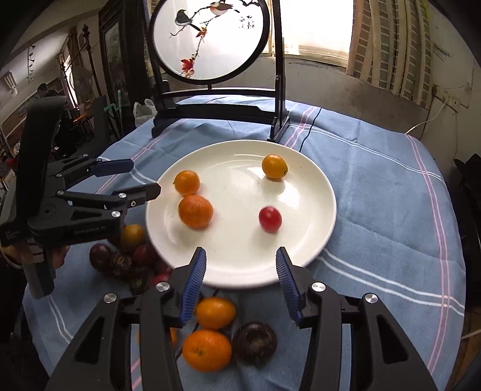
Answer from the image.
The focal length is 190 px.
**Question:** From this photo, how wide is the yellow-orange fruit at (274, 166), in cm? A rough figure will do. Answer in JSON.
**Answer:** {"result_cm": 4}

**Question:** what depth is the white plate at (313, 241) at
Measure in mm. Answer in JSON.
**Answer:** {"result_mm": 198}

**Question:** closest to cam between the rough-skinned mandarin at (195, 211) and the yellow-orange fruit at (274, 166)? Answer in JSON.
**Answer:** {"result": "rough-skinned mandarin"}

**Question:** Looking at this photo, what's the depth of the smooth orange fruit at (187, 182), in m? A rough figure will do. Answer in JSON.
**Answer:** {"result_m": 0.26}

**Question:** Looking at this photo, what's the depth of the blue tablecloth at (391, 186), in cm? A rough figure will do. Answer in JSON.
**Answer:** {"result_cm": 27}

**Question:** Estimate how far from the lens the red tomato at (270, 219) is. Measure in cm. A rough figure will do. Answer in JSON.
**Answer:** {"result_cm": 22}

